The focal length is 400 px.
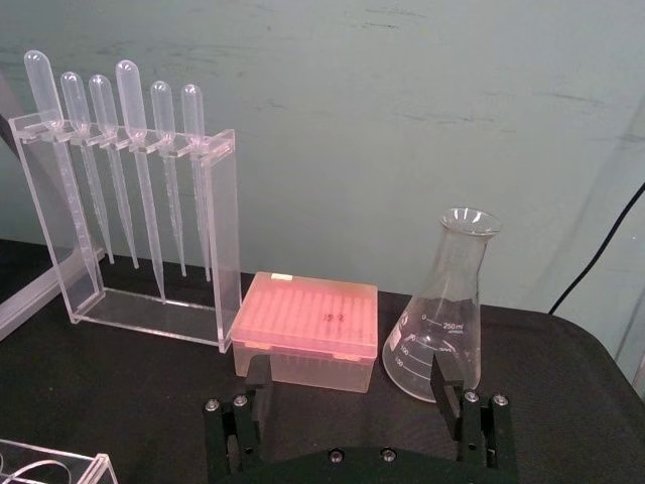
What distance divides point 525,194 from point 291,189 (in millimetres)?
410

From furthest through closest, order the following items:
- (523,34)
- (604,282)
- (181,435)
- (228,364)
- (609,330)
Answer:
(609,330) → (604,282) → (523,34) → (228,364) → (181,435)

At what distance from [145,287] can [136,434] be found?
0.570ft

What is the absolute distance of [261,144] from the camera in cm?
68.7

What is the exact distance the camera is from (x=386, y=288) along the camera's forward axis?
80.7 cm

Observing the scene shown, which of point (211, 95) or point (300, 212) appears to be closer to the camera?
point (211, 95)

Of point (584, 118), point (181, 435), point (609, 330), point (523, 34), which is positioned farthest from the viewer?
point (609, 330)

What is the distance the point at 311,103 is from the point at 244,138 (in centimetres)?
13.3

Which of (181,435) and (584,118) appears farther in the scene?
(584,118)

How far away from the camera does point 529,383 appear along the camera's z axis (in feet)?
1.171

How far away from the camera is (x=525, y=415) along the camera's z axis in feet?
1.076

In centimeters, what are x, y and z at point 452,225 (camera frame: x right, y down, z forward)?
(9.3, -1.3, 28.4)

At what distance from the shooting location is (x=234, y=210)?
326mm

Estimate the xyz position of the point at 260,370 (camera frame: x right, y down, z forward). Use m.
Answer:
(-0.024, 0.050, 0.154)

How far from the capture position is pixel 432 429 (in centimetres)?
30.8

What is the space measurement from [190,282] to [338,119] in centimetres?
37.0

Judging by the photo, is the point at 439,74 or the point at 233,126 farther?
the point at 233,126

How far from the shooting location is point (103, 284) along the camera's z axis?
0.394 metres

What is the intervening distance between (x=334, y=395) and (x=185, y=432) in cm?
11.7

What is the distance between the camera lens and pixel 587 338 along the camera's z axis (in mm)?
414

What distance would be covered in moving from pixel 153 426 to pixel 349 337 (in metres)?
0.160

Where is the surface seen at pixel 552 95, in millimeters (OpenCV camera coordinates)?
(355, -227, 604)

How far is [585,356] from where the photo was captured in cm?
39.1
